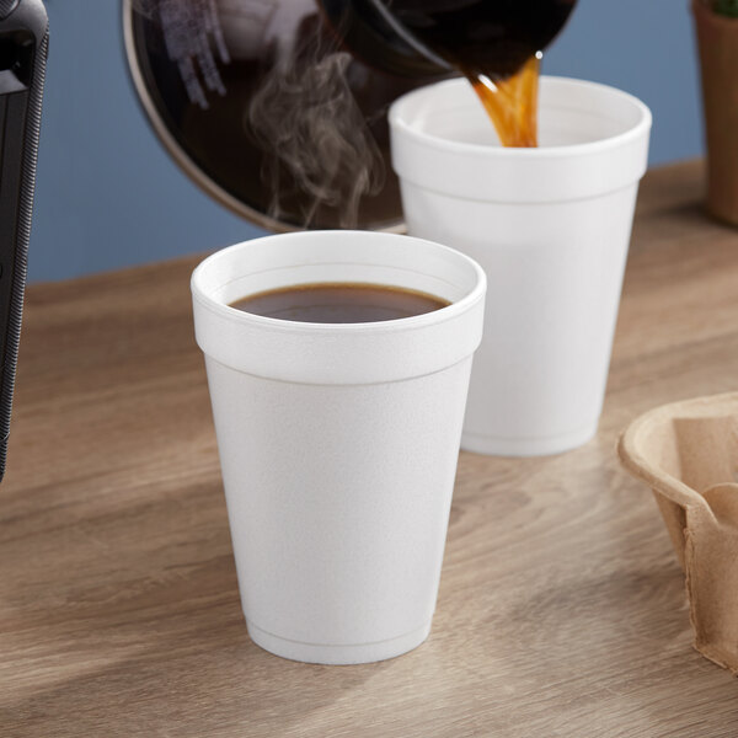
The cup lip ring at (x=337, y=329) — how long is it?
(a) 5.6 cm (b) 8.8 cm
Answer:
b
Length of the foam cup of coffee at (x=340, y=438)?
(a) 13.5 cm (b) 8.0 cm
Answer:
a
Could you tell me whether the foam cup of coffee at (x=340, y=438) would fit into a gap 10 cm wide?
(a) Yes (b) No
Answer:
a
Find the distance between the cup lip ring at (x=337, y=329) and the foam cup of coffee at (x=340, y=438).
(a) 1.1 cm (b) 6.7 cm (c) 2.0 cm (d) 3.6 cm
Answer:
d
